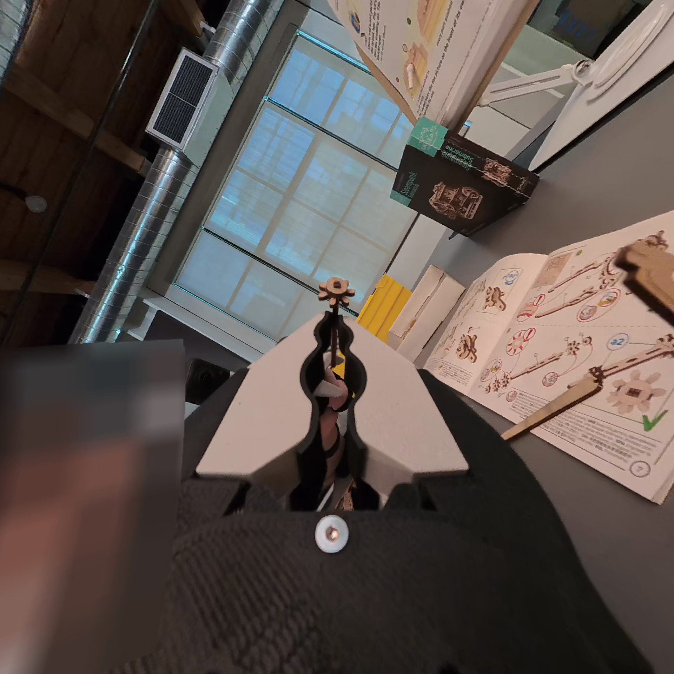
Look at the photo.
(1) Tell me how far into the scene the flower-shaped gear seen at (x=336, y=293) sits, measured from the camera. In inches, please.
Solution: 5.0 inches or so.
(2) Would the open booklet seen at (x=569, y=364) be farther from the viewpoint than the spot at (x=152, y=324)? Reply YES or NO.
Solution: NO
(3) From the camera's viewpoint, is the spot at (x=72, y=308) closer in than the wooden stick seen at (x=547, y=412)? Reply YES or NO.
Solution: NO
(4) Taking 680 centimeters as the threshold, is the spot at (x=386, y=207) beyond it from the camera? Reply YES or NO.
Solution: NO
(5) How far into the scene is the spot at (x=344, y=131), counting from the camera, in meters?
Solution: Depth: 3.052 meters.
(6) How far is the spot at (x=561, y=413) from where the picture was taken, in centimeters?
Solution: Depth: 15.3 centimeters.
